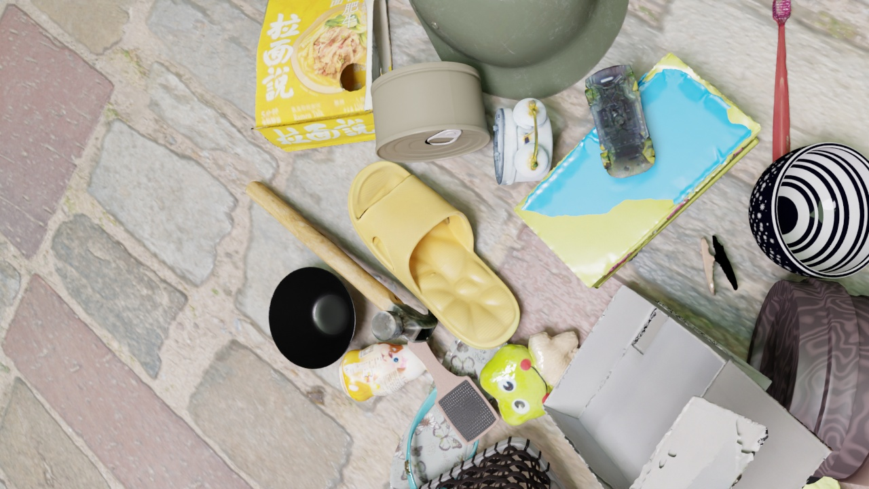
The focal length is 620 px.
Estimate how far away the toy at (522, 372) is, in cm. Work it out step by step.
Opposite edges: (574, 332), (505, 422)
Actual size parallel to the image plane ≈ 12.3 cm
Apparent size = √((574 - 505)² + (422 - 332)²) = 113 px
Distance from the camera = focal length · actual size / apparent size = 620 · 12.3 / 113 = 67.5 cm
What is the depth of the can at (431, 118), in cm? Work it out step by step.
Opposite edges: (372, 112), (484, 112)
Actual size parallel to the image plane ≈ 12.4 cm
Apparent size = 484 - 372 = 112 px
Distance from the camera = focal length · actual size / apparent size = 620 · 12.4 / 112 = 68.6 cm
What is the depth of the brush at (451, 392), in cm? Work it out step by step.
Opposite edges: (409, 342), (480, 438)
Actual size parallel to the image plane ≈ 13.4 cm
Apparent size = √((480 - 409)² + (438 - 342)²) = 119 px
Distance from the camera = focal length · actual size / apparent size = 620 · 13.4 / 119 = 69.8 cm
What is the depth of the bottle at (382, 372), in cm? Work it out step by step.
Opposite edges: (342, 386), (423, 364)
Actual size parallel to the image plane ≈ 10.1 cm
Apparent size = √((423 - 342)² + (386 - 364)²) = 84 px
Distance from the camera = focal length · actual size / apparent size = 620 · 10.1 / 84 = 74.5 cm
